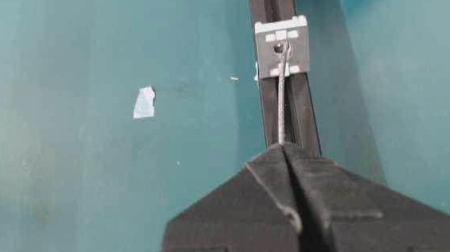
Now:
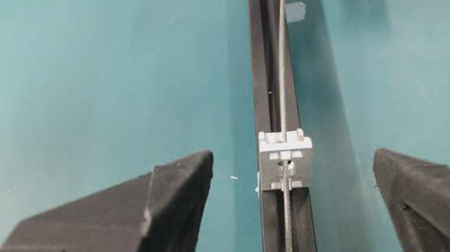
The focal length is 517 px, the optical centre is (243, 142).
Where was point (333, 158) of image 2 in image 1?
[331, 53]
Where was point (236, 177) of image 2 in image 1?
[236, 78]
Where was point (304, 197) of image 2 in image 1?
[303, 81]
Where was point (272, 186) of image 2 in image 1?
[271, 73]
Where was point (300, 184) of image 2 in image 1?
[298, 68]
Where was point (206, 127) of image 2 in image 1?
[204, 33]
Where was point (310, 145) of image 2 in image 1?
[305, 24]
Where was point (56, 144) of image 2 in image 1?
[56, 59]
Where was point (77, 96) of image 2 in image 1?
[73, 13]
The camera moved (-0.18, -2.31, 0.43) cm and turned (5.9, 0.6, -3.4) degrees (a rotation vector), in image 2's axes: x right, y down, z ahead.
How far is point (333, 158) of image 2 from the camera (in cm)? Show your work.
In image 1: (331, 53)
Lens distortion: small
Without the rotation = (331, 53) rotated by (-5.9, -0.6, 3.4) degrees = (328, 112)
Shift in y = 112 - 158 = -46 px
Pixels from centre = 112 - 142 = -30 px
Depth = (focal length × move down - pixels from centre × move ahead) / shift = (517 × (-2.31) - (-30) × 0.43) / (-46) = (-1194.27 - (-12.9)) / (-46) = -1181.37 / (-46) = 25.7 cm
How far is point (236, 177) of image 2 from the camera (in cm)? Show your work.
In image 1: (236, 78)
Lens distortion: small
Without the rotation = (236, 78) rotated by (-5.9, -0.6, 3.4) degrees = (233, 131)
Shift in y = 131 - 177 = -46 px
Pixels from centre = 131 - 142 = -11 px
Depth = (focal length × move down - pixels from centre × move ahead) / shift = (517 × (-2.31) - (-11) × 0.43) / (-46) = (-1194.27 - (-4.73)) / (-46) = -1189.54 / (-46) = 25.9 cm
